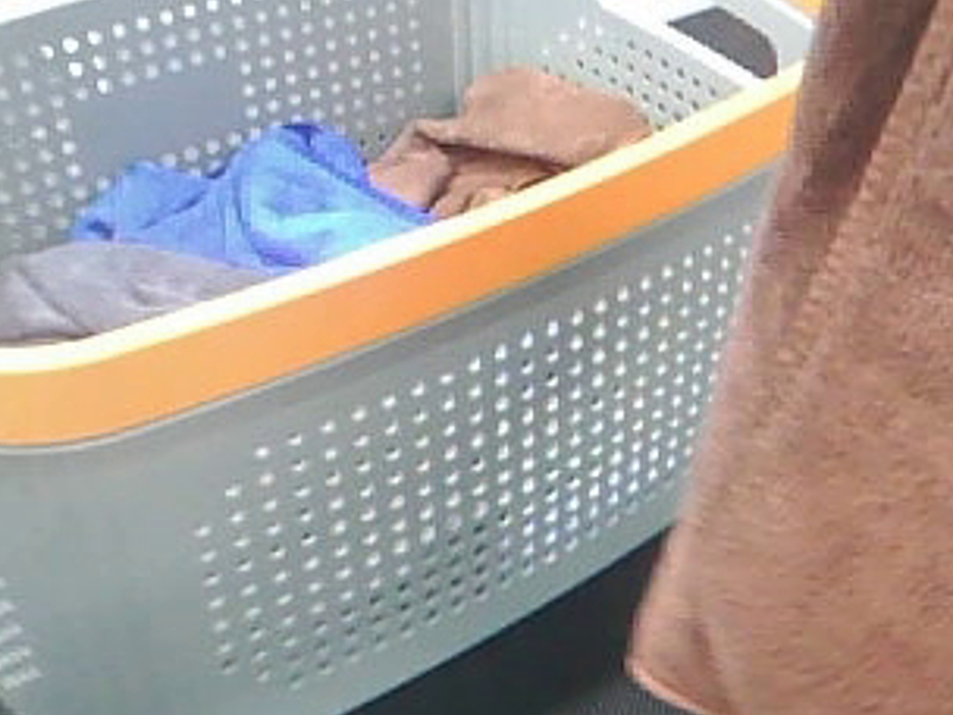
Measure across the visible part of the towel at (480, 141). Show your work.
True span ≈ 10.8 cm
Opposite edges: (379, 184), (599, 92)
Span in the image = √((599 - 379)² + (184 - 92)²) = 238 px
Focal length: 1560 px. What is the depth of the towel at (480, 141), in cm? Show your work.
Distance = focal length · true span / span in the image = 1560 · 10.8 / 238 = 70.8 cm
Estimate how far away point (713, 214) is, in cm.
48.6
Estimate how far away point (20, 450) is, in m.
0.362
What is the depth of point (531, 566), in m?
0.547
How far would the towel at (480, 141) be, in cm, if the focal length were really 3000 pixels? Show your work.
Distance = focal length · true span / span in the image = 3000 · 10.8 / 238 = 136.1 cm
